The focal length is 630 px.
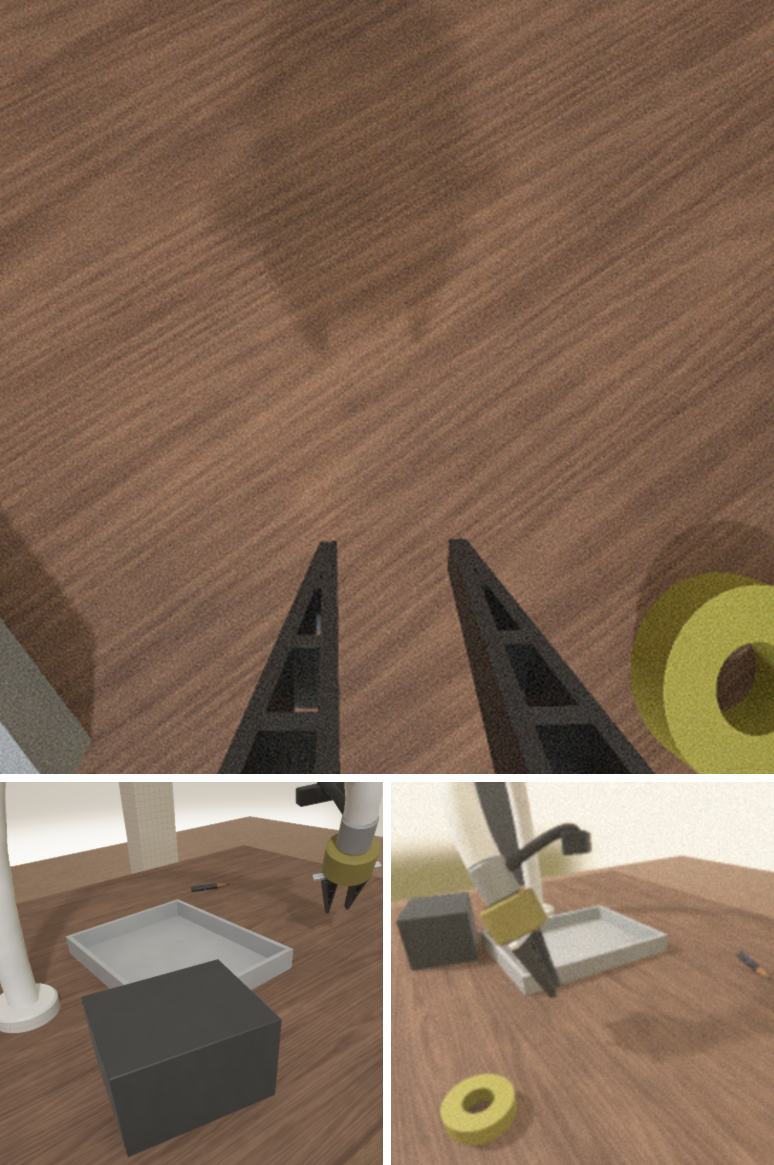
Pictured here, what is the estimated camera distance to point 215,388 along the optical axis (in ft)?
0.695

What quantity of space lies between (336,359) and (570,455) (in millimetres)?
94

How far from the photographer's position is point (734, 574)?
247mm

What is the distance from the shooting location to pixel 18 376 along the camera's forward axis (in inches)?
7.83

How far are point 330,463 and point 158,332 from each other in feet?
0.245

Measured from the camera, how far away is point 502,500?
231mm

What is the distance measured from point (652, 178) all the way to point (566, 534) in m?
0.140

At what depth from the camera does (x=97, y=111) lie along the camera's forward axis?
0.686 ft

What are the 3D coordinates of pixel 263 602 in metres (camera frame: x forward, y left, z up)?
(0.211, 0.043, -0.074)

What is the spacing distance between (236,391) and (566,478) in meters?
0.124

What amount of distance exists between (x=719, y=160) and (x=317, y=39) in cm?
16.2

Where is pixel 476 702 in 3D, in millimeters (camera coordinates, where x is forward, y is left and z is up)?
(225, -31, -112)

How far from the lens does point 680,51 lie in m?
0.256

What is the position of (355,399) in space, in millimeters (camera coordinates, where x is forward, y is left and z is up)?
(222, 12, -5)

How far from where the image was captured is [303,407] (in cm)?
21.8

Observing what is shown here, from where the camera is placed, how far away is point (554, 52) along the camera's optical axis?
0.804ft

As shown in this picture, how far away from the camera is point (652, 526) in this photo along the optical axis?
0.242m

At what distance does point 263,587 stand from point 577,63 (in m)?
0.226
